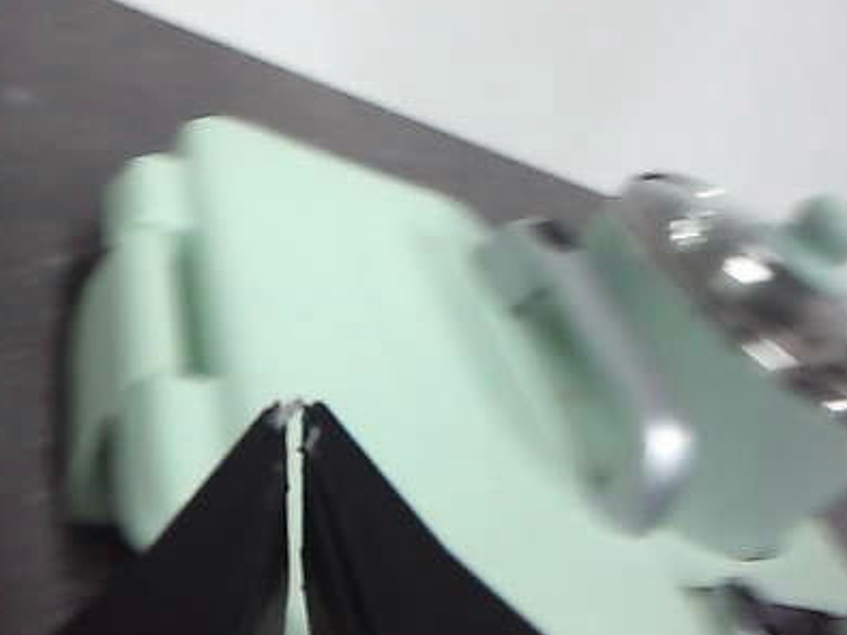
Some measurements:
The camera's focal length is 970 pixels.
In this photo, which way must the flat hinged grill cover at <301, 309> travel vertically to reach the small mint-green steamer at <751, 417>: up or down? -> down
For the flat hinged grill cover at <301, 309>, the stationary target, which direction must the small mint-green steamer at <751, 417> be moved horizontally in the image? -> left
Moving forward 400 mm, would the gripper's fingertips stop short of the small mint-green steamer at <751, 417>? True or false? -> false
